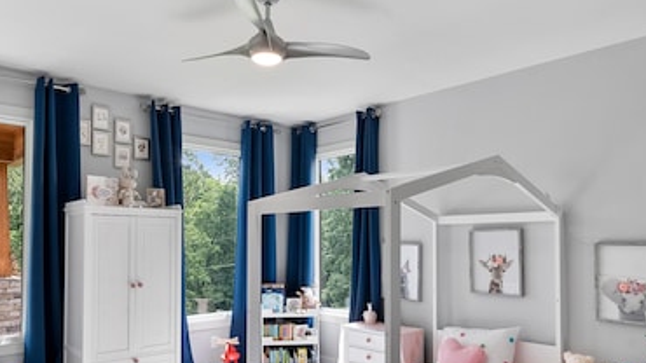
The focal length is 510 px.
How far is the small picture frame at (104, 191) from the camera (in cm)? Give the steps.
Endpoints: (85, 189), (119, 189)
True size ≈ 27.9 cm
Apparent size = 119 - 85 = 34 px
Distance = focal length × true size / apparent size = 510 × 27.9 / 34 = 418.5 cm
